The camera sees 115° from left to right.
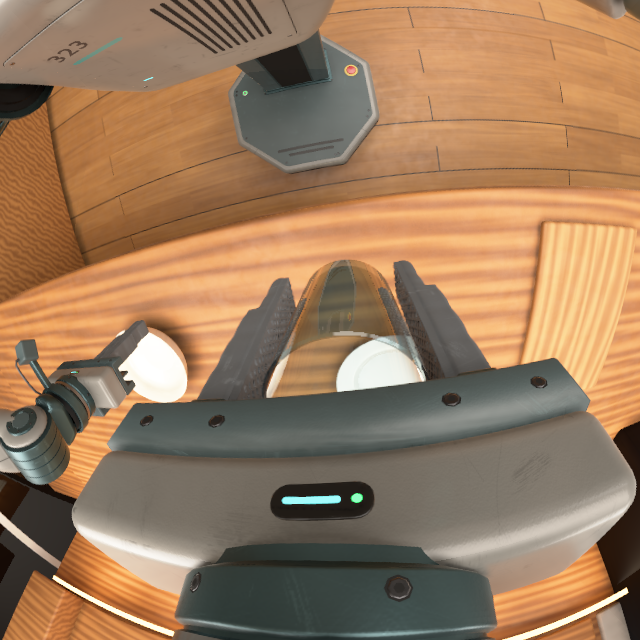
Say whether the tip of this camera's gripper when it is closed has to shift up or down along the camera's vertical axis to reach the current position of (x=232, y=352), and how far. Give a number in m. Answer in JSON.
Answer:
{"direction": "down", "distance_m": 0.036}

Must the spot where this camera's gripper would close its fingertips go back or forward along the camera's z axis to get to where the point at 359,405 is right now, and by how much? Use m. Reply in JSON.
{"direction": "back", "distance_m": 0.133}

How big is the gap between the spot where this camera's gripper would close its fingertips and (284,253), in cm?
42.6

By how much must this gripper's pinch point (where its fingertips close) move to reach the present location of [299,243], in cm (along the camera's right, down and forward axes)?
(-5.4, -12.4, 39.2)

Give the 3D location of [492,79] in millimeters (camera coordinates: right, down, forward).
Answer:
(802, -1118, 1036)

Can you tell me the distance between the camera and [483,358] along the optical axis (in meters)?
0.10

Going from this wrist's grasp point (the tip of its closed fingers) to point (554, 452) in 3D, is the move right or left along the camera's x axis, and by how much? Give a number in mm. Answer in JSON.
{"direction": "right", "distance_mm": 30}

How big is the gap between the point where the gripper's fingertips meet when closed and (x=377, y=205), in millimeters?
404

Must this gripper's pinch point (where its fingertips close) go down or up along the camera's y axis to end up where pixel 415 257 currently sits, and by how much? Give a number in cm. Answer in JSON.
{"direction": "up", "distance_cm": 9.9}

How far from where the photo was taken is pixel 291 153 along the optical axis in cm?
107.9

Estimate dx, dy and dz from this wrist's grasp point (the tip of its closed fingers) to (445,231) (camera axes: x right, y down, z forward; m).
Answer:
(0.225, -0.147, 0.357)

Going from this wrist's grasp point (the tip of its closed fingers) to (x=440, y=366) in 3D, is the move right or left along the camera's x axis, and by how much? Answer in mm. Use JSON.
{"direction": "right", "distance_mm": 24}

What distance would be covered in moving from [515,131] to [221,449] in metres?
1.71

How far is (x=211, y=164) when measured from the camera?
1345 millimetres

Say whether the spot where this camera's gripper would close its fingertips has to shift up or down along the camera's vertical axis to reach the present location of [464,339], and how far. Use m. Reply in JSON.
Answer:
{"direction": "down", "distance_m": 0.029}

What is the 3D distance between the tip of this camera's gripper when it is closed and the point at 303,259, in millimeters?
420

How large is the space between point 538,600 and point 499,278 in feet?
4.25

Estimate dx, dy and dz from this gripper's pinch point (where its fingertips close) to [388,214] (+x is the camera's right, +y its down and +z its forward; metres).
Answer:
(0.111, -0.173, 0.353)

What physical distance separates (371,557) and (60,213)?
6.968 ft

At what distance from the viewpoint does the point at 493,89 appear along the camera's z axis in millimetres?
1060
